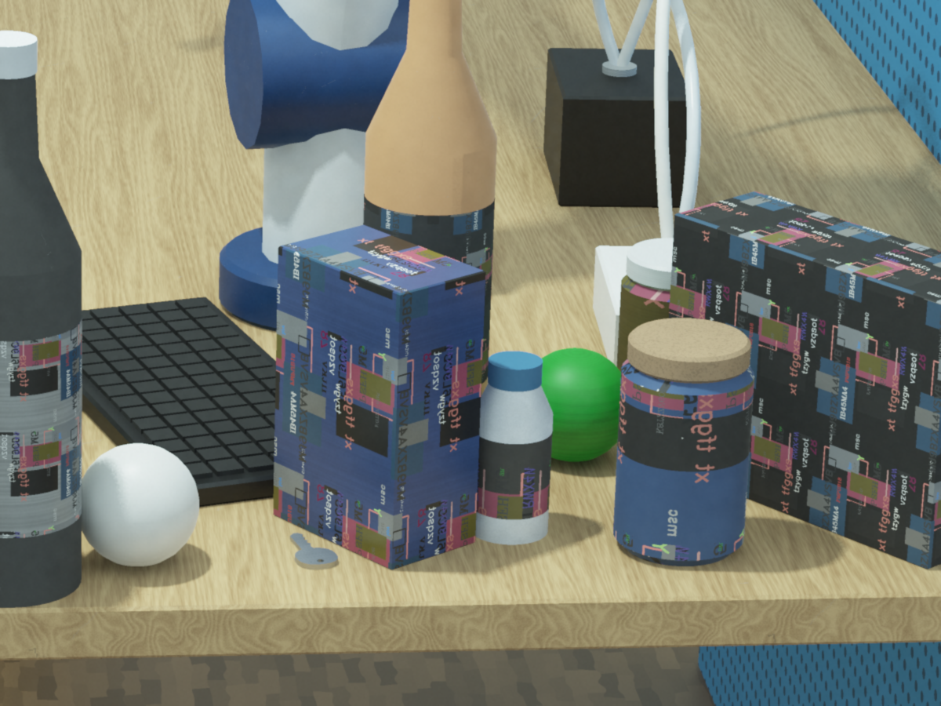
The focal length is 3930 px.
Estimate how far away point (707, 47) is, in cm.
315.9
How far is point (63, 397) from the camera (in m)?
2.05
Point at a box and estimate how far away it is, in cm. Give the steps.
Pixel: (378, 394)
Edge pixels: (375, 561), (382, 232)
Size in the image = √((382 - 375)² + (561 - 232)²) = 329 px
Real size ≈ 18.3 cm
Distance = focal length · real size / size in the image = 3930 · 18.3 / 329 = 218.6 cm
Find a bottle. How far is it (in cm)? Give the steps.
Pixel: (514, 451)
Edge pixels: (511, 543), (519, 351)
Size in the image = √((519 - 511)² + (543 - 351)²) = 192 px
Real size ≈ 10.7 cm
Distance = focal length · real size / size in the image = 3930 · 10.7 / 192 = 219.0 cm
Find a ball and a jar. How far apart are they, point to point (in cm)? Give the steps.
Ball: pixel (138, 504), depth ≈ 209.6 cm
Jar: pixel (684, 442), depth ≈ 213.0 cm
Difference across the image ≈ 29.5 cm
Depth difference = 213.0 - 209.6 = 3.4 cm
Total distance = √(difference across the image² + depth difference²) = √(29.5² + 3.4²) = 29.7 cm
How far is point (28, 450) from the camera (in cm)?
204.9
